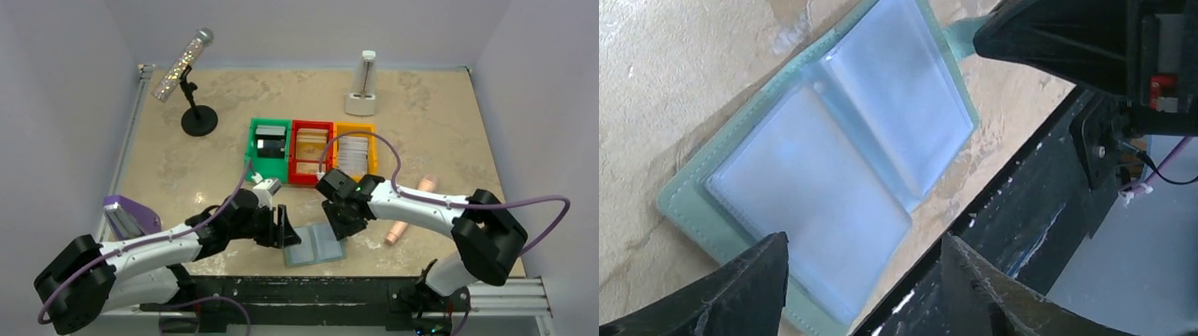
Is the gripper currently to the right of the pockets at <897, 84>, so that it must move left?
Answer:
No.
What is the distance that the fingertips are from the card holder at <846, 141>?
Answer:
Approx. 60 mm.
What is the depth value of the pockets at <897, 84>?
Answer:
Approx. 211 mm.
